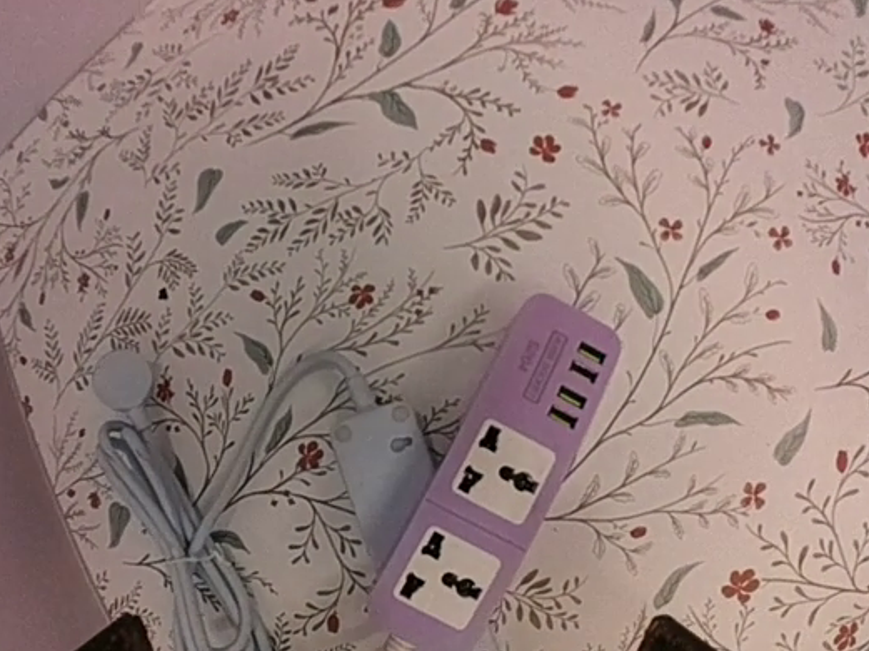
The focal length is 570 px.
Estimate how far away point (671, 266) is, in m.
0.261
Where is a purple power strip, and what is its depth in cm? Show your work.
Pixel: (459, 553)
Opposite edges: (449, 453), (550, 506)
Size in the image = √((550 - 449)² + (506 - 453)²) = 114 px
Actual size ≈ 4.8 cm
Distance = focal length · actual size / size in the image = 570 · 4.8 / 114 = 24.0 cm
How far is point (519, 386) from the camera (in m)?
0.234
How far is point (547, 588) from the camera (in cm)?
26.2
